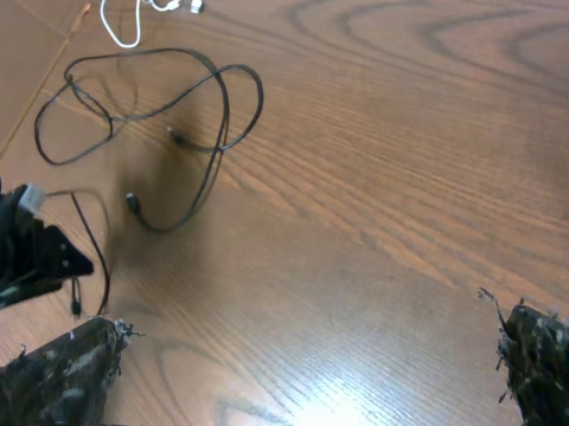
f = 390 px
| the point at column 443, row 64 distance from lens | 39.9 cm |
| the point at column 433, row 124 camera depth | 38.5 cm |
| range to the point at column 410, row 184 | 37.9 cm |
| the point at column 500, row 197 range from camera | 33.6 cm |
